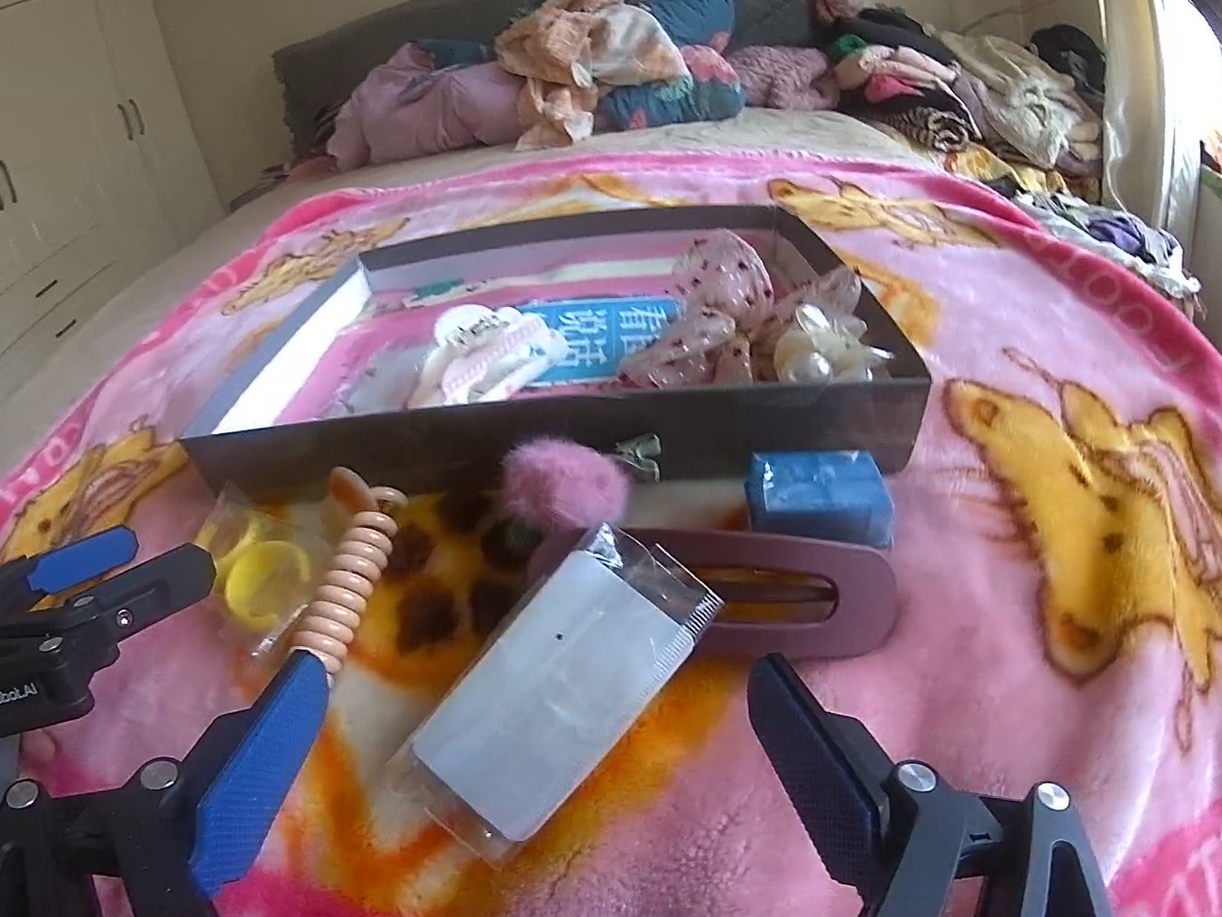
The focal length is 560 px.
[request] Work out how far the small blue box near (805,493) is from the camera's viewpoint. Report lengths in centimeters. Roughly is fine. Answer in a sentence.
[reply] The distance between the lens and the small blue box near (805,493) is 15cm.
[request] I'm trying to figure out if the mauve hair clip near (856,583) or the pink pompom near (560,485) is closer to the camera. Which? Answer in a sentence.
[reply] From the camera's viewpoint, the closer of the mauve hair clip near (856,583) and the pink pompom near (560,485) is the mauve hair clip.
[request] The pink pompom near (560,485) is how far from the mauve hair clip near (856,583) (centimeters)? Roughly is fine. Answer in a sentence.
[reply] The mauve hair clip near (856,583) and the pink pompom near (560,485) sit about 9cm from each other.
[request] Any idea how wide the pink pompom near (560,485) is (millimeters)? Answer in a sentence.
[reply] In reality, the pink pompom near (560,485) is 38mm wide.
